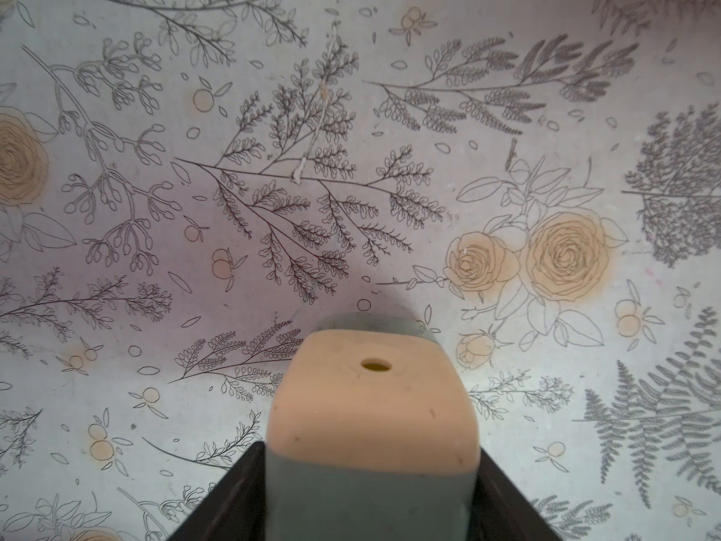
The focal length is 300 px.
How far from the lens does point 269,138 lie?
13.6cm

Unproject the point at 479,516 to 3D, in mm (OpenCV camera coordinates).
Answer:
(31, 60, 76)

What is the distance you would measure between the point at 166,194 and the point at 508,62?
0.522 ft

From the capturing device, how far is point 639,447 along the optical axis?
144 millimetres

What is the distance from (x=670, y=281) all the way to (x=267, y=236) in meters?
0.185

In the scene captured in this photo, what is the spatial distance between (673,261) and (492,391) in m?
0.098

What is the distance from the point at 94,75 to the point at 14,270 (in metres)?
0.096

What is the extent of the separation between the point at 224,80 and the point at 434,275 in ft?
0.402

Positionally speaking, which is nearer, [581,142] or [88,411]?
[581,142]

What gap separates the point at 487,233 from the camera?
0.136 m

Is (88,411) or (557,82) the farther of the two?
(88,411)

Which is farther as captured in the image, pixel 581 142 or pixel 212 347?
pixel 212 347

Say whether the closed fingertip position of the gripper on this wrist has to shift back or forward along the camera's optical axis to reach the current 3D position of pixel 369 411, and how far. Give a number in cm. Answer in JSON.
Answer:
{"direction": "back", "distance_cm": 2.3}

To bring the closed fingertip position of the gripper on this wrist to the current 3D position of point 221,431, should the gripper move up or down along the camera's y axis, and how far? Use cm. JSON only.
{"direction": "down", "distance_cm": 2.4}

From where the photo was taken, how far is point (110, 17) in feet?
0.439

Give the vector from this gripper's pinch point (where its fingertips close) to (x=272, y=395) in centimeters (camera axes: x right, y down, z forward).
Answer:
(-4.6, 0.5, 5.7)

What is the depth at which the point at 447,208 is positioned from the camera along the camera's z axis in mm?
135

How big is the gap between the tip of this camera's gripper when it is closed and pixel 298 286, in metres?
0.075

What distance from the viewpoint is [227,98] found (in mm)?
135

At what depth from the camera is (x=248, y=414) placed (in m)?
0.153

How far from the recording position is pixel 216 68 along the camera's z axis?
13.4 centimetres

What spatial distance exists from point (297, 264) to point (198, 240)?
47 millimetres

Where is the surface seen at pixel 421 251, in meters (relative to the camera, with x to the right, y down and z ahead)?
(0.028, -0.008, 0.138)

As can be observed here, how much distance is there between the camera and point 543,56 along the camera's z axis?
126 millimetres

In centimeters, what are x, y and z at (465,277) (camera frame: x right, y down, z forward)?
(4.9, 0.3, 13.8)
